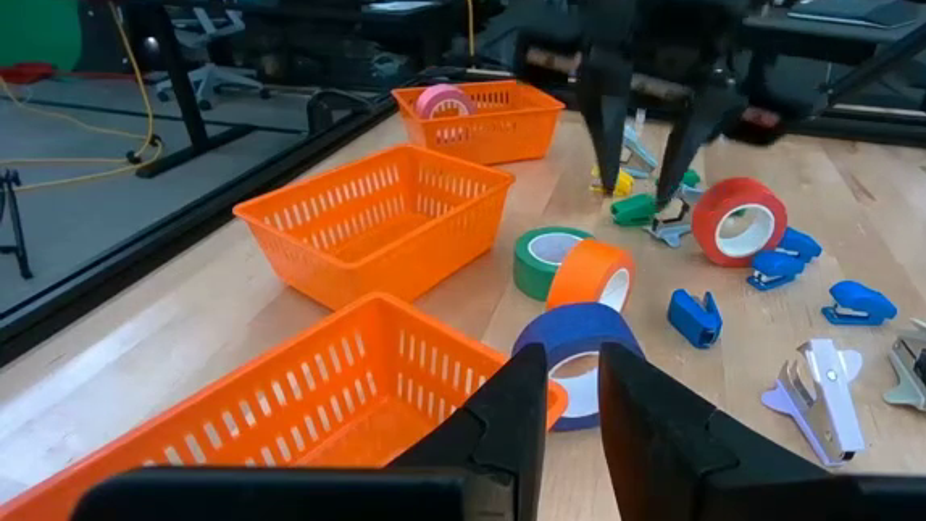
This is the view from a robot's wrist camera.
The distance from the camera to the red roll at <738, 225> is 363 mm.
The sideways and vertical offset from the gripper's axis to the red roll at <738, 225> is 140 mm right and 36 mm down.
